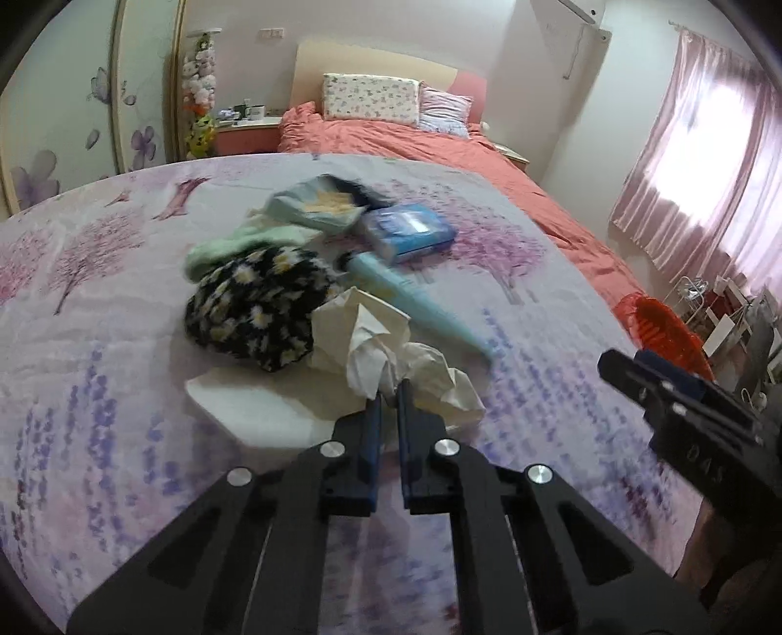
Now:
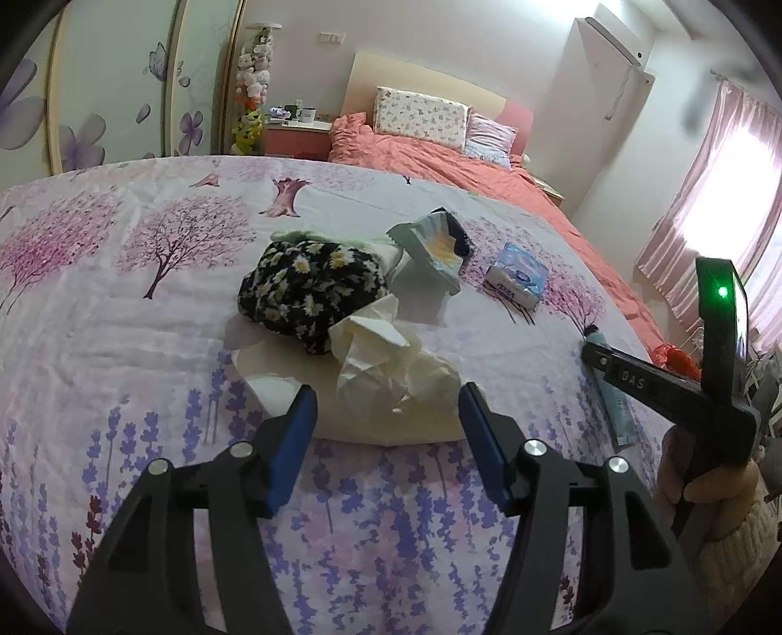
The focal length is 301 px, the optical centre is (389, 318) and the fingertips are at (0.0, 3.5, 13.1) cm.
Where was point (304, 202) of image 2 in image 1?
[195, 199]
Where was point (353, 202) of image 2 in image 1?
[244, 189]
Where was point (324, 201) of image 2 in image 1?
[215, 195]
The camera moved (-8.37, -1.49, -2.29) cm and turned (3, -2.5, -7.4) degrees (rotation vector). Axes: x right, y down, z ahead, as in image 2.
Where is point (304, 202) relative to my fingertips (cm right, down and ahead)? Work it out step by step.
Same point in image 1: (195, 199)
Lens distortion: too large to triangulate
Depth ~ 27.7 cm
Right of the camera ~ -8.5 cm
Down from the camera ~ -11.7 cm
From the fingertips = (right, down, depth) - fingertips = (-8.5, -11.7, 27.7) - (0.0, 3.5, 13.1) = (-8.5, -15.2, 14.6) cm
Between the fingers? no
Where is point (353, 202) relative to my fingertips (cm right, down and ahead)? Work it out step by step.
Same point in image 1: (244, 189)
Lens distortion: too large to triangulate
Depth ~ 30.0 cm
Right of the camera ~ -3.8 cm
Down from the camera ~ -12.3 cm
From the fingertips = (right, down, depth) - fingertips = (-3.8, -12.3, 30.0) - (0.0, 3.5, 13.1) = (-3.8, -15.8, 16.9) cm
Between the fingers? no
